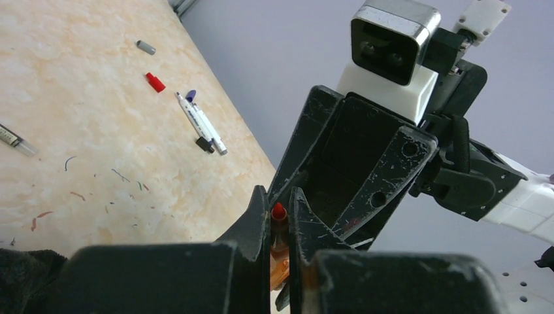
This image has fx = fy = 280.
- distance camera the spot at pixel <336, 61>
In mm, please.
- Maybe 655 millimeters.
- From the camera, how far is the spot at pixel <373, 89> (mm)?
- About 185 millimeters.
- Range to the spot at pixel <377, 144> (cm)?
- About 17.8 centimeters from the camera.
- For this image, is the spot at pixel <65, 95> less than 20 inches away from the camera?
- yes
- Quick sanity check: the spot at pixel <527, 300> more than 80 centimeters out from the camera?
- no
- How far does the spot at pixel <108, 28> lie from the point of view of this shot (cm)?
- The depth is 44.5 centimeters.
